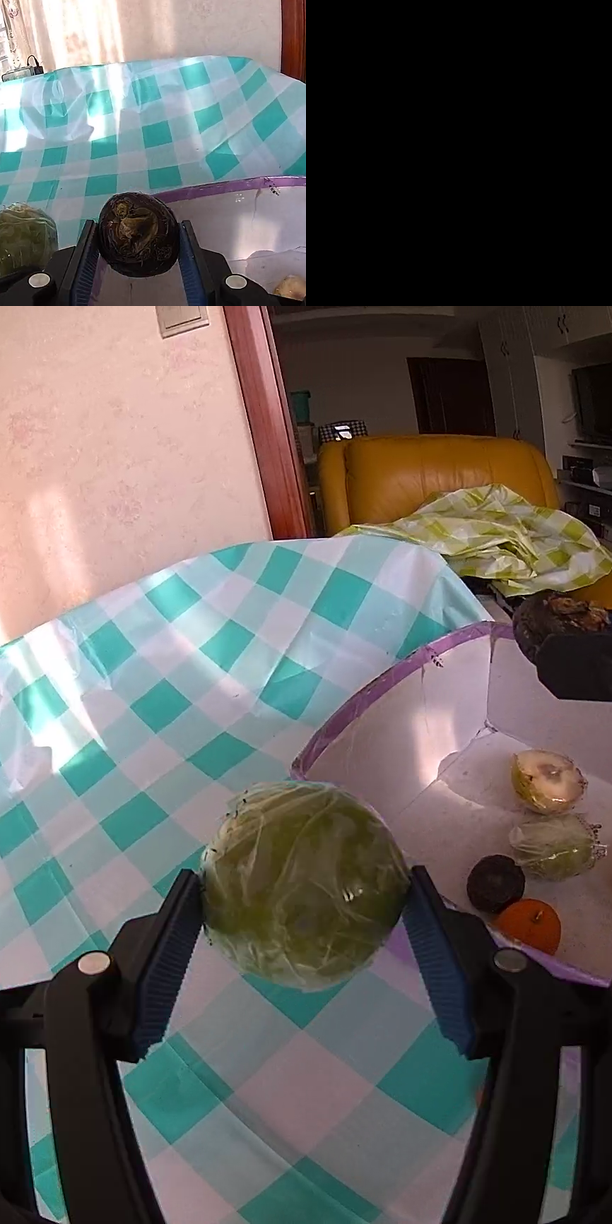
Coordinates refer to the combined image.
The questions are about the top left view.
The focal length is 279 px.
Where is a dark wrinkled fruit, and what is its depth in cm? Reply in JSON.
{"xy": [138, 234], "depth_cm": 10.6}
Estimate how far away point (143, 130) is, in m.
0.578
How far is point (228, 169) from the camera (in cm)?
44.8
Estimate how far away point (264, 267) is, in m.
0.301
